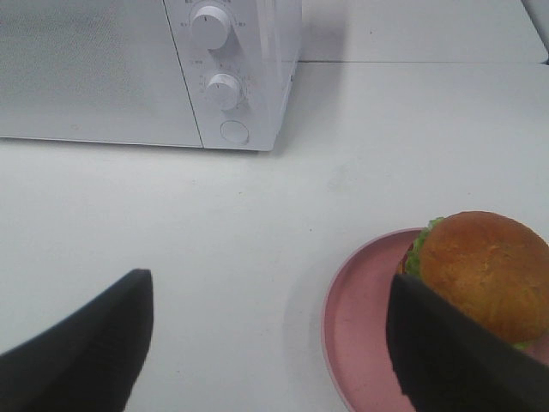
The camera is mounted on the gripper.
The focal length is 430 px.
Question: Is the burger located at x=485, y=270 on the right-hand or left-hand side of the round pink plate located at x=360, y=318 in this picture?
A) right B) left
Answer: A

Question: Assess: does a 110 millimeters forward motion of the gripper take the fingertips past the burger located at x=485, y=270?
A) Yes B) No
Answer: B

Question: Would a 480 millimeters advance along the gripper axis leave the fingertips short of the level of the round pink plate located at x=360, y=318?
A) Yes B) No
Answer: B

